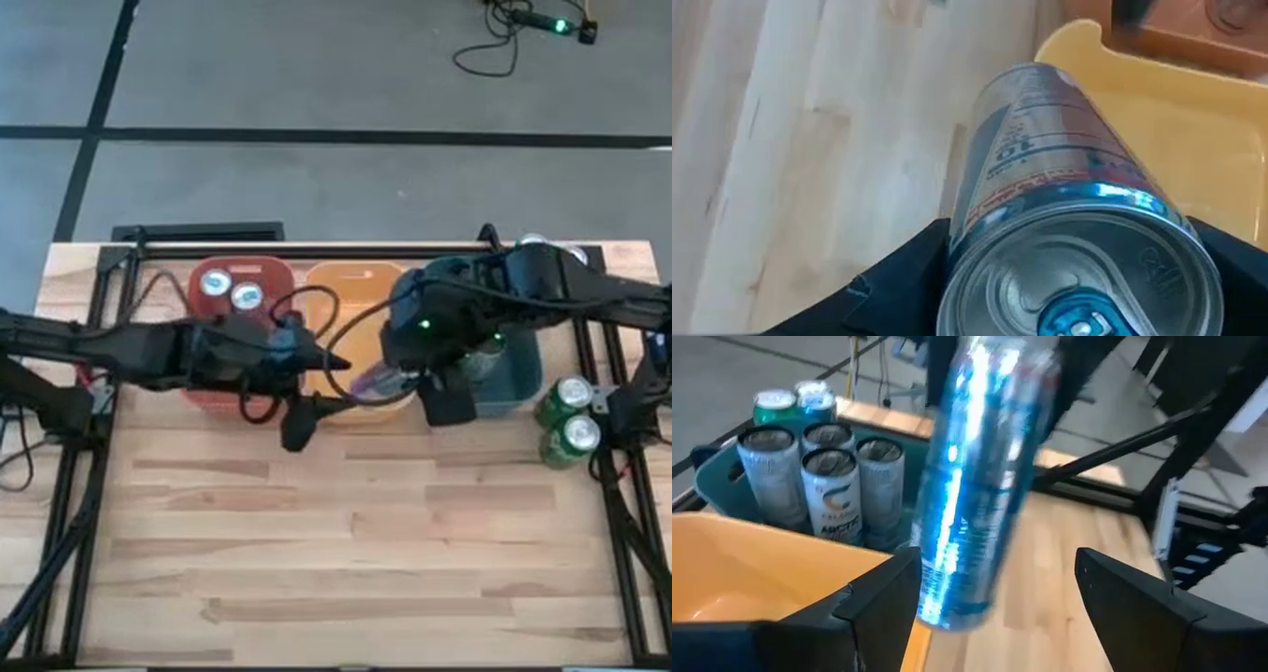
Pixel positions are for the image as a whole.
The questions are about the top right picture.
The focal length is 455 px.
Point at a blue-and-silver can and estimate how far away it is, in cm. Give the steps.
Location: (1069, 284)
Endpoints: (951, 231), (1216, 270)
Size in the image = sqrt((1216 - 951)^2 + (270 - 231)^2) = 268 px
Real size: about 4.6 cm
Distance = focal length * real size / size in the image = 455 * 4.6 / 268 = 7.8 cm
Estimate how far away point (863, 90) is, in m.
0.40
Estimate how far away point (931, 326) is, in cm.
7.8
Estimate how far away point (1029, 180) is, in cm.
7.8
